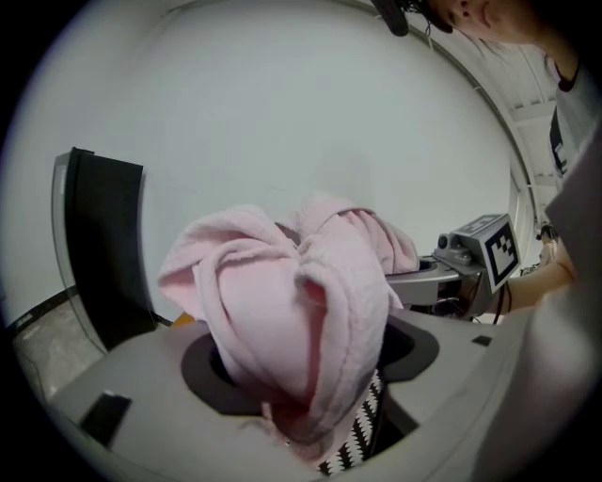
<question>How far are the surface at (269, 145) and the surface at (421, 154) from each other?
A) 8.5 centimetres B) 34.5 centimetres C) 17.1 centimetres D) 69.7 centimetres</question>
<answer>D)</answer>
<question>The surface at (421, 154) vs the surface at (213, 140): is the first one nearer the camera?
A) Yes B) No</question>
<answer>B)</answer>
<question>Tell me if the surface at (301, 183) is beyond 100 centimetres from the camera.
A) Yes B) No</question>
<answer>B)</answer>
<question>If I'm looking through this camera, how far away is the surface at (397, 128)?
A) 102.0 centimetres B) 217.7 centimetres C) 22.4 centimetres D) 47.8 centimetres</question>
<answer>D)</answer>
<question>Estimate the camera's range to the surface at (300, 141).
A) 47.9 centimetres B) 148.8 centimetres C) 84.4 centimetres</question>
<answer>A)</answer>
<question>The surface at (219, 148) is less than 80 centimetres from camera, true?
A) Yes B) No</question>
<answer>A)</answer>
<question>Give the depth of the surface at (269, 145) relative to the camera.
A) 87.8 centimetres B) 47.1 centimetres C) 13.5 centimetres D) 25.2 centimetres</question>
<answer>B)</answer>
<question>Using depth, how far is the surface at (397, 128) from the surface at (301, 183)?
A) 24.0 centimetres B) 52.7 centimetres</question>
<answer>B)</answer>
